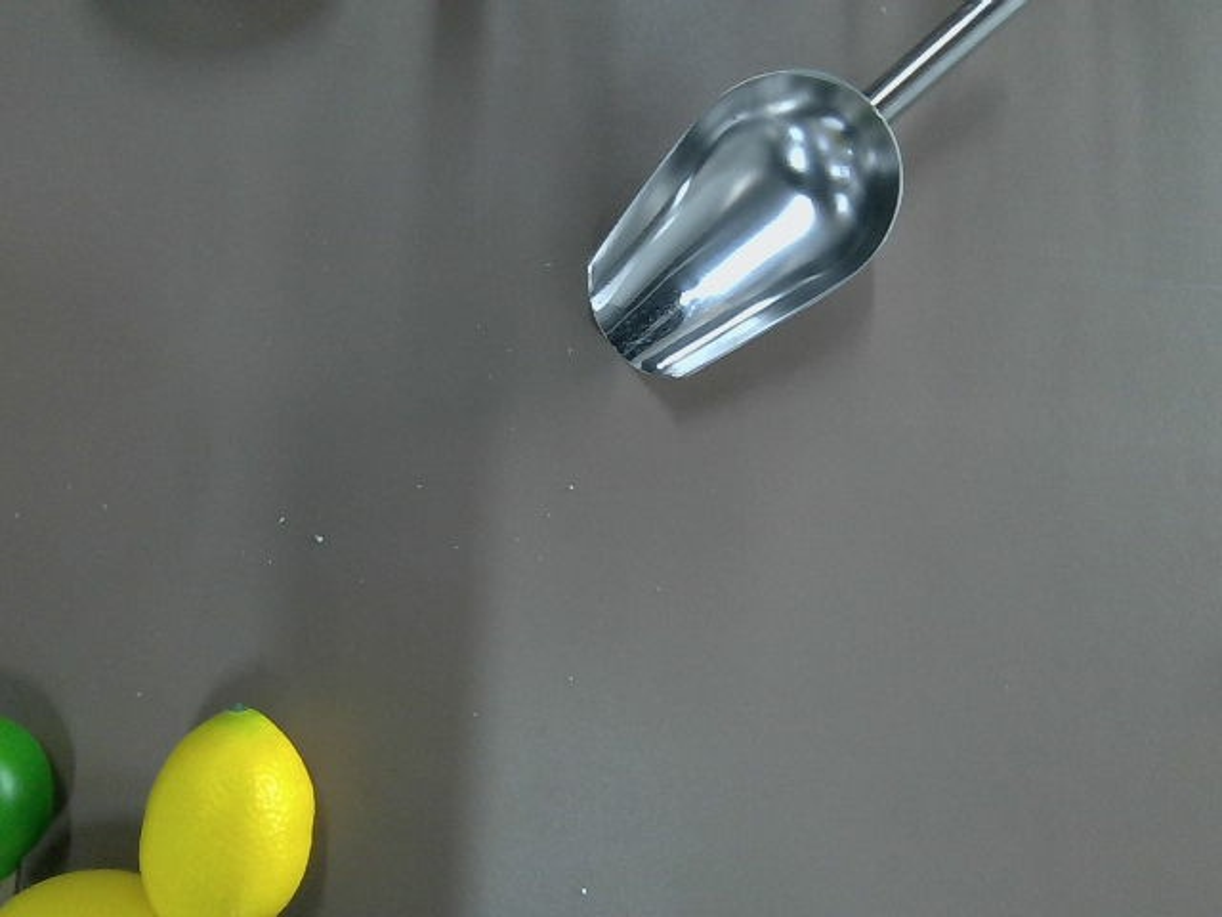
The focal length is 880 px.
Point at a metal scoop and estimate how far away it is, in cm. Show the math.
Pixel: (770, 205)
Edges: (733, 88), (883, 238)
Span in the image = sqrt((883 - 733)**2 + (238 - 88)**2) = 212 px
Real span ~ 9.1 cm
Depth = focal length * real span / span in the image = 880 * 9.1 / 212 = 37.8 cm
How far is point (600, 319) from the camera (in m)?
0.402
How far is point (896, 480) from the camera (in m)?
0.406
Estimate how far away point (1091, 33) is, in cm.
42.0
